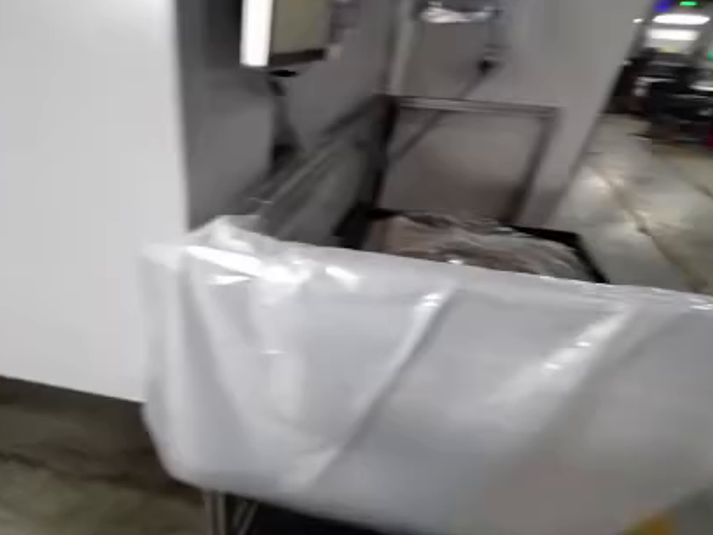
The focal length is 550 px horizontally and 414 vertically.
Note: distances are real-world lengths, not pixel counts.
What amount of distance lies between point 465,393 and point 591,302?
0.646 feet

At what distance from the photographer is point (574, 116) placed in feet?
6.357

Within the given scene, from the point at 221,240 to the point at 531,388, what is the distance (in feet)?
1.367

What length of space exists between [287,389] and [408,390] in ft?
0.494

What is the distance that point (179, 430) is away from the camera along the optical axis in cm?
77.9

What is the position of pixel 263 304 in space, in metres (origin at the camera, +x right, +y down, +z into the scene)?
(-0.109, 0.057, 0.614)

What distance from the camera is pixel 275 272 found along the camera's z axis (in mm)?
592

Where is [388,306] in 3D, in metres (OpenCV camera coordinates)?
(0.032, 0.058, 0.602)

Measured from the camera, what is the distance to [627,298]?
0.595m

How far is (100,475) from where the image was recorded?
1.487 m

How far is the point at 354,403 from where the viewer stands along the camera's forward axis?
67.1cm

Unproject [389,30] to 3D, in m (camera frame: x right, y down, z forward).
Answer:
(0.103, -1.065, 1.922)

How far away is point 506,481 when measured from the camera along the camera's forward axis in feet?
2.377

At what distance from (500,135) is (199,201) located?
156.1 cm

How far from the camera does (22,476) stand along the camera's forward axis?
4.685ft

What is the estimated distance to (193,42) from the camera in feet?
1.918
